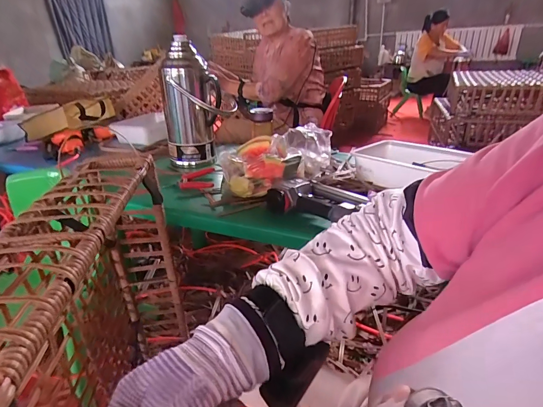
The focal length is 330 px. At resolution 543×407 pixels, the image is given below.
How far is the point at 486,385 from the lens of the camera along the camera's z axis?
16.4 centimetres

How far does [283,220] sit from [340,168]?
0.352 m

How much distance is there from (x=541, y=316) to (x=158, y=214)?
72.3 cm

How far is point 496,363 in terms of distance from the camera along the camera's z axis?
16.5 centimetres

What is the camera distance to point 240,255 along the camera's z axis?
1463 millimetres

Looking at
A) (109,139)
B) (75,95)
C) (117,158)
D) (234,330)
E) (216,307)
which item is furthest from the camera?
(75,95)

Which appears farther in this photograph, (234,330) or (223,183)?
(223,183)

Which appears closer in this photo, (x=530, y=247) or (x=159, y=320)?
(x=530, y=247)

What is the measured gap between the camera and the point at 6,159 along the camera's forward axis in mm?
1307

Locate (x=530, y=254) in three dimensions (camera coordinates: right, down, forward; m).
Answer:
(0.144, 0.029, 0.186)

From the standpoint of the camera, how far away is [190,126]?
1112mm

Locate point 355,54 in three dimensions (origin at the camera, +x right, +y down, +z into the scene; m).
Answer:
(0.651, -1.154, 2.586)

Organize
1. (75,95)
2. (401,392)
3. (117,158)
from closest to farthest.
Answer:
1. (401,392)
2. (117,158)
3. (75,95)

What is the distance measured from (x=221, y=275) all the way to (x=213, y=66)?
108.9 centimetres

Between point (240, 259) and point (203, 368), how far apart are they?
1.240 meters

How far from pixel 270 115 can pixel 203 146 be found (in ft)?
0.796

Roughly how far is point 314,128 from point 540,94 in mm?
1299

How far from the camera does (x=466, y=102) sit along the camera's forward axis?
176.5 cm

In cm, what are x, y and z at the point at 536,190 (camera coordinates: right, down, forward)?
(15.5, -0.7, 19.5)

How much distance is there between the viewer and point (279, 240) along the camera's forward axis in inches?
28.20

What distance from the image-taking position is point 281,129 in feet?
5.731

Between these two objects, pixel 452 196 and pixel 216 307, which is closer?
pixel 452 196

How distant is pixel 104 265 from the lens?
2.419 feet
